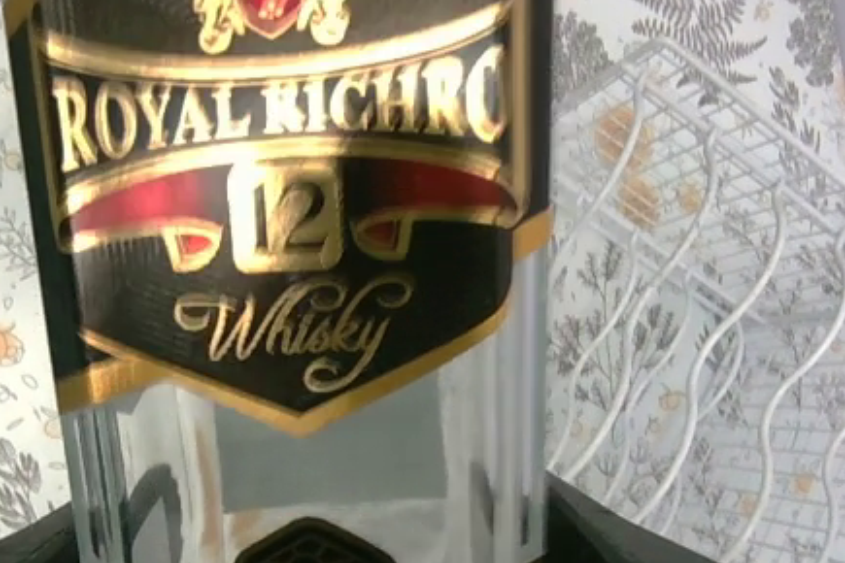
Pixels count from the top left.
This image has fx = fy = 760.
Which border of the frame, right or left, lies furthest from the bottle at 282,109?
Right

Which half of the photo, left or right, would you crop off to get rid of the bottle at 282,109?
Left

